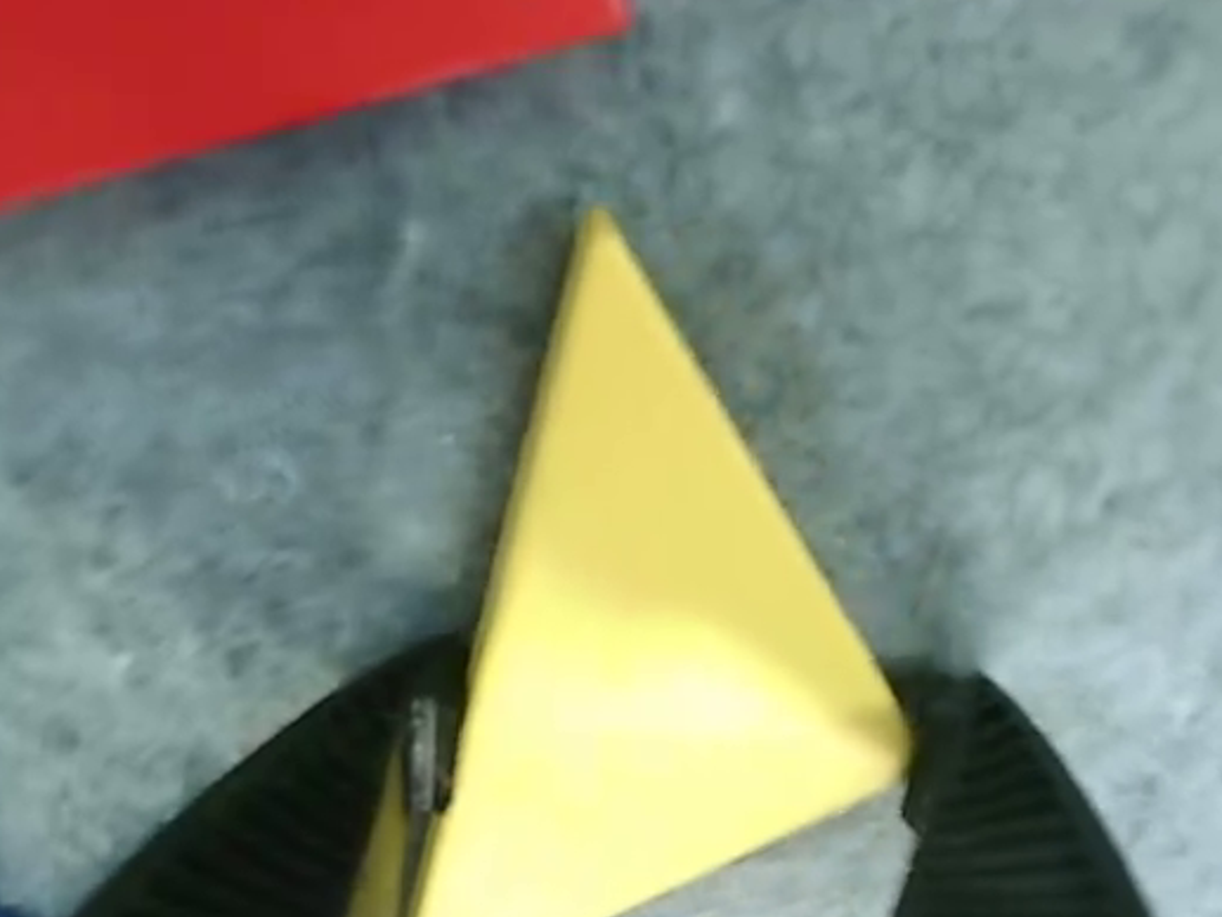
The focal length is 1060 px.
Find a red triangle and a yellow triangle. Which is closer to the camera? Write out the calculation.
Red triangle: pixel (67, 46), depth ≈ 8.1 cm
Yellow triangle: pixel (681, 705), depth ≈ 10.7 cm
Compare the depths: 8.1 < 10.7
Closer: red triangle
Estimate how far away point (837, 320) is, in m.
0.099
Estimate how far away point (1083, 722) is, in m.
0.119
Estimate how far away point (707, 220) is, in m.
0.095
